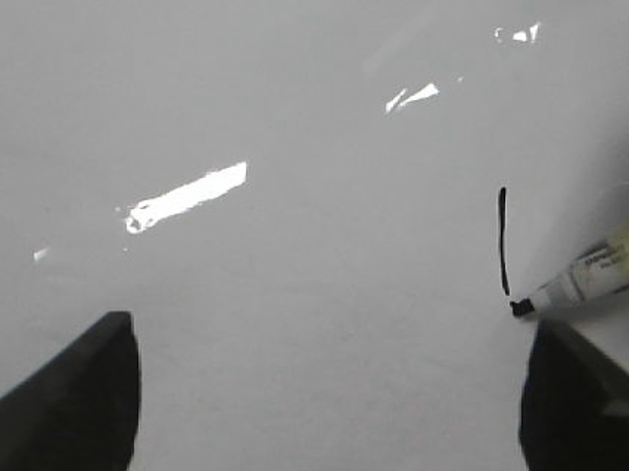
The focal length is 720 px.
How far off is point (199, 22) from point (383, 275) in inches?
3.93

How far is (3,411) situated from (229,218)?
136 millimetres

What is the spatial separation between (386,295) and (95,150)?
0.10 m

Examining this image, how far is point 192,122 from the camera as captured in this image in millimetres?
212

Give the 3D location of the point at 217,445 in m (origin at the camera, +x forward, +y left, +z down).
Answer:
(0.220, 0.028, 0.060)

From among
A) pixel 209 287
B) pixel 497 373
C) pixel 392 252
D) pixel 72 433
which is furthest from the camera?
pixel 497 373

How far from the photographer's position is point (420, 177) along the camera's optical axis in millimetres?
247

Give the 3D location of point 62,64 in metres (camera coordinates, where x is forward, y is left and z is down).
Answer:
(0.196, 0.068, -0.047)

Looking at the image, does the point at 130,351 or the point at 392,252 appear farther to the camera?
the point at 392,252

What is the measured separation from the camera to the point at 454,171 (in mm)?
253

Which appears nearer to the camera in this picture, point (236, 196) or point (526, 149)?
point (236, 196)

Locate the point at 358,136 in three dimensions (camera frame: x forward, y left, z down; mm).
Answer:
(236, -15, -33)

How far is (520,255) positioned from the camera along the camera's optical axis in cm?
26.7

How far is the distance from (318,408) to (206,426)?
1.40 inches

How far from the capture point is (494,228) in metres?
0.26

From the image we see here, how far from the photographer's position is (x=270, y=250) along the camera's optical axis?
22.4 cm

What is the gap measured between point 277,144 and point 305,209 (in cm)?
2.2

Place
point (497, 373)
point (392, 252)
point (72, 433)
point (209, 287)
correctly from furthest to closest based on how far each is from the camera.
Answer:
point (497, 373) > point (392, 252) > point (209, 287) > point (72, 433)

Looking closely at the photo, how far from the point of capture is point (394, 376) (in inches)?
9.63

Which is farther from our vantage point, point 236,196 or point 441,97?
point 441,97

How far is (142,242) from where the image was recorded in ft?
0.68

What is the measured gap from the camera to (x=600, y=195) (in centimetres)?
28.3

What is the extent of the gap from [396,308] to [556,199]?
0.08 meters
